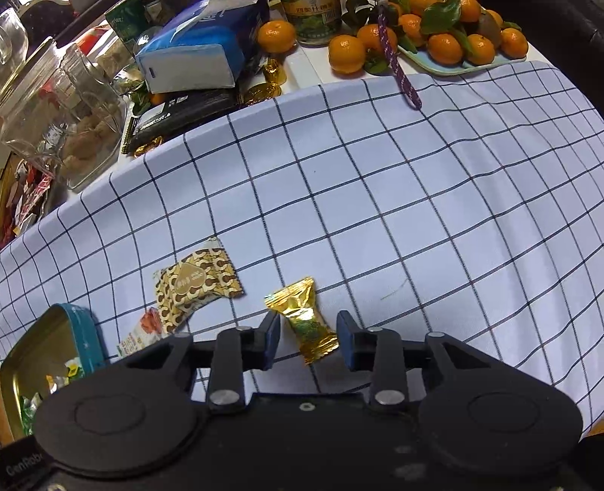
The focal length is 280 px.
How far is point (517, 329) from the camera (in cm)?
14.9
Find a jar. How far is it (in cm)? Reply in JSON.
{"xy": [78, 138], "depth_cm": 21.9}
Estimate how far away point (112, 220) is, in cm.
21.3
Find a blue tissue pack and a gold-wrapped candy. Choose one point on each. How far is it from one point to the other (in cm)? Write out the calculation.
Blue tissue pack: pixel (198, 50), depth ~ 18.5 cm
Gold-wrapped candy: pixel (296, 300), depth ~ 16.7 cm
Offset across the image ~ 22.0 cm
Depth offset = 18.5 - 16.7 = 1.8 cm
Straight-line distance = sqrt(offset across the image**2 + depth offset**2) = sqrt(22.0**2 + 1.8**2) = 22.1 cm
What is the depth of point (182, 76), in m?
0.21
